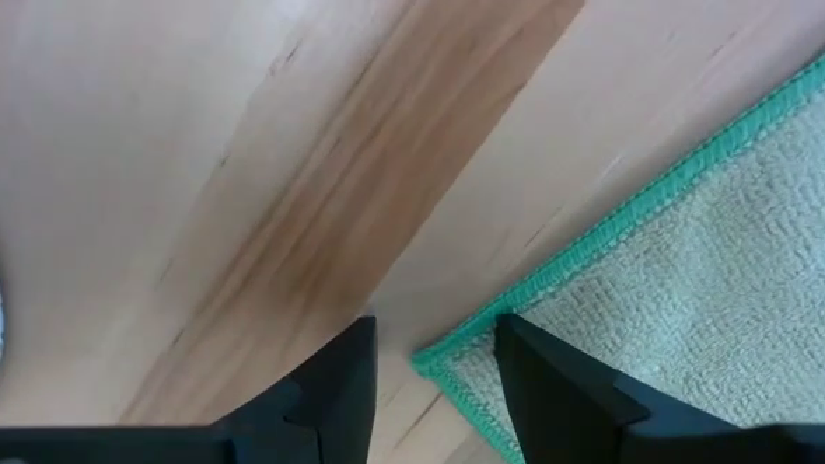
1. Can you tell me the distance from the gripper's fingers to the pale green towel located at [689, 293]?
57 millimeters
